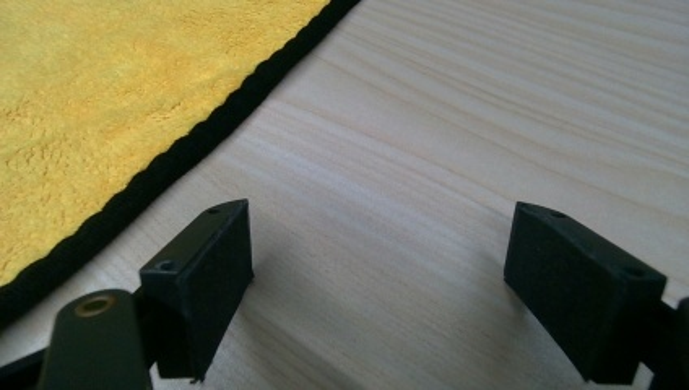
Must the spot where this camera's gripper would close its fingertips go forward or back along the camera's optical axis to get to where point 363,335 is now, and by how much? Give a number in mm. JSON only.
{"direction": "back", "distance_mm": 18}

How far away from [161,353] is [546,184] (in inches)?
4.69

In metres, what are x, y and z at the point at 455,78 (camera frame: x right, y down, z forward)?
(0.046, -0.047, 0.142)

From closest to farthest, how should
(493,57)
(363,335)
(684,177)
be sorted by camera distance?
(363,335) < (684,177) < (493,57)

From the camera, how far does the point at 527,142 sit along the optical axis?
0.126 meters

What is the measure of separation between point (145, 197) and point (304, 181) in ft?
0.171

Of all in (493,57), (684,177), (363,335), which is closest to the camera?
(363,335)

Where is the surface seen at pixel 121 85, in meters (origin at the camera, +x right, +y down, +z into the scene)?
(-0.086, -0.043, 0.136)

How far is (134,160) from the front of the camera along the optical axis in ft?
0.390

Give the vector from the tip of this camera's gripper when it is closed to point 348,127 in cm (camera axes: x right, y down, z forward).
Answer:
(-0.7, -3.3, 1.8)

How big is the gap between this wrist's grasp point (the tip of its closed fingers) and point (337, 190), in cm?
1.5

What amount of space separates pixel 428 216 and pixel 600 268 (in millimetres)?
53

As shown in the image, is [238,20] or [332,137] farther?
[238,20]

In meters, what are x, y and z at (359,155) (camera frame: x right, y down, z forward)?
(0.006, -0.014, 0.124)

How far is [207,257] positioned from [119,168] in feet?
0.243

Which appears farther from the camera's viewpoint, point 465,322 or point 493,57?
point 493,57

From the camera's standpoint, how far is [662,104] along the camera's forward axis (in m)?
0.135

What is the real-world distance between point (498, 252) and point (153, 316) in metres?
0.092

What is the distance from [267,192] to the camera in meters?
0.116

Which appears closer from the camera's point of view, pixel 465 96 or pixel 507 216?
pixel 507 216

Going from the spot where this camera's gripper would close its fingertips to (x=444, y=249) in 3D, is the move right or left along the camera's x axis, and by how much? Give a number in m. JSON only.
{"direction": "right", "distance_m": 0.022}

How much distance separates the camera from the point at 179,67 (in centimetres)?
14.2

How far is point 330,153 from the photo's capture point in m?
0.124

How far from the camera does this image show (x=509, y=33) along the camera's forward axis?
0.157 meters

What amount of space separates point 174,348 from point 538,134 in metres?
0.131

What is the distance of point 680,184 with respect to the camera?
0.386 feet

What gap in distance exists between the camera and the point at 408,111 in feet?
0.439
